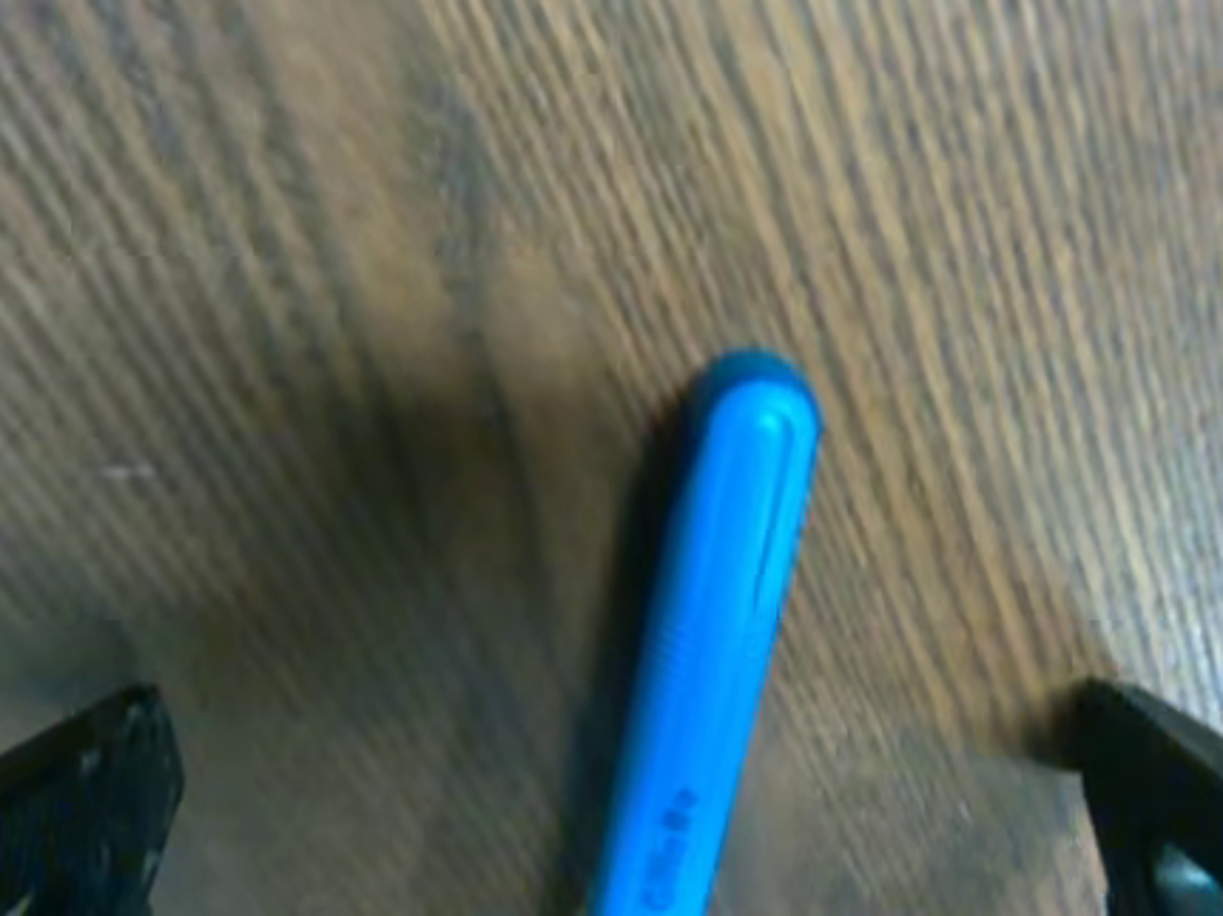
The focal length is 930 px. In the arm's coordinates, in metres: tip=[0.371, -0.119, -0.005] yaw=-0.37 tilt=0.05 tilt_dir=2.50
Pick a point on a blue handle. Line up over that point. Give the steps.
Blue handle: pixel (709, 604)
Spot straight below the gripper: (606, 739)
Error right in the picture ≈ 0.009 m
Error up in the picture ≈ 0.021 m
Picture right, in the arm's axes = (cos(yaw), sin(yaw)) = (cos(-0.37), sin(-0.37)) = (0.932, -0.362)
Picture up, in the arm's axes = (-sin(yaw), cos(yaw)) = (0.362, 0.932)
Move = error right * picture right + error up * picture up = 0.009 * (0.932, -0.362) + 0.021 * (0.362, 0.932) = (0.016, 0.016) m
Target = tip + move = (0.371, -0.119) + (0.016, 0.016) = (0.387, -0.103) m
Distance to move = sqrt(0.016^2 + 0.016^2) = 0.023 m
Lined up to begin with (within 0.02 m)? 0.023 >= 0.02, so no
